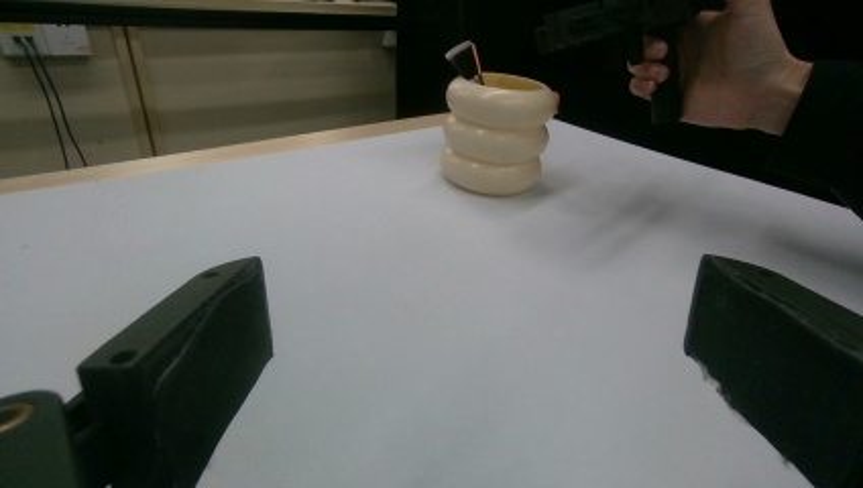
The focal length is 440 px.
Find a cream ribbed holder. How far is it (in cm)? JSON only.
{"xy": [495, 131], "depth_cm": 39.3}
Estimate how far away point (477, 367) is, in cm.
23.3
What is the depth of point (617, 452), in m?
0.196
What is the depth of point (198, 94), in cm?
142.9
